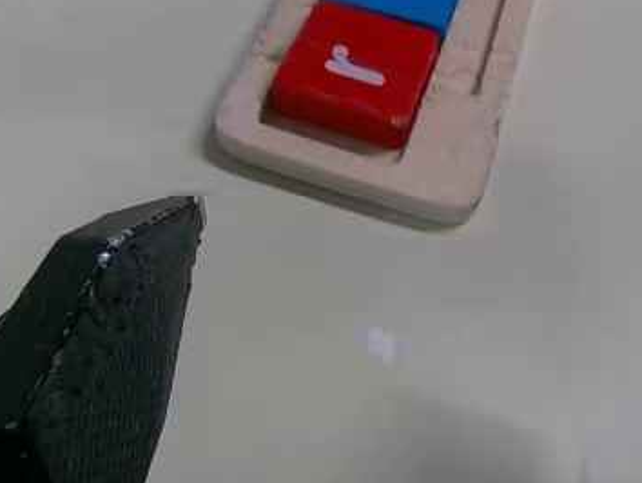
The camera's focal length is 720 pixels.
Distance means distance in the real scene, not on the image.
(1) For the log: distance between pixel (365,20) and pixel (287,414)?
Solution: 9.2 cm
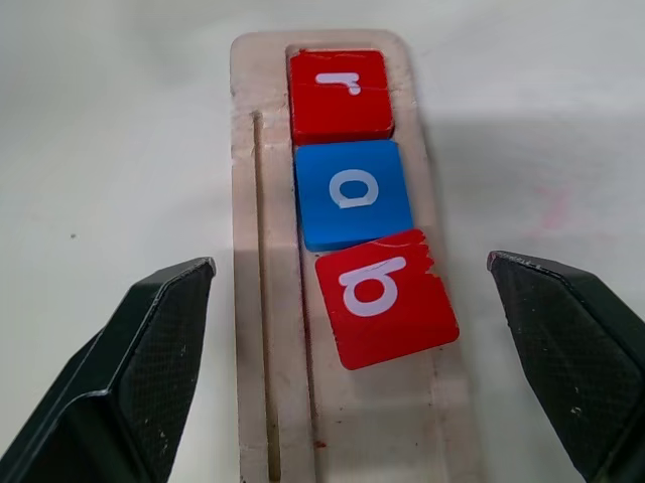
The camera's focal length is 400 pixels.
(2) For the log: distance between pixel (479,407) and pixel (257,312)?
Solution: 6.7 cm
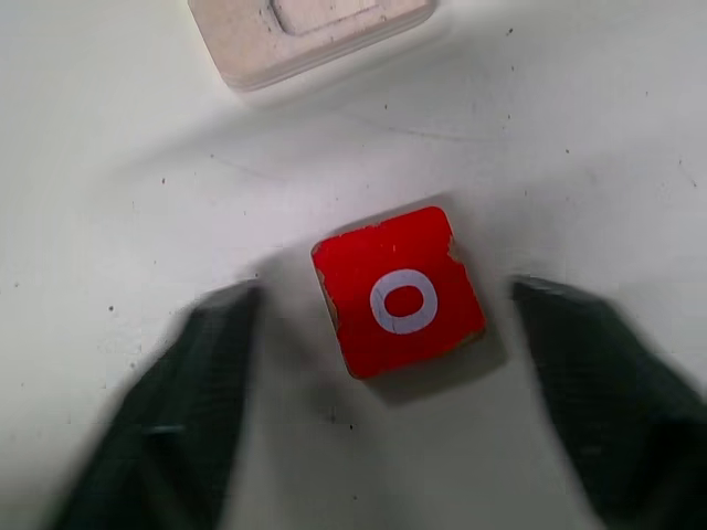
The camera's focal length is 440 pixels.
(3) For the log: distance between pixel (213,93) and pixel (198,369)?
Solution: 7.6 cm
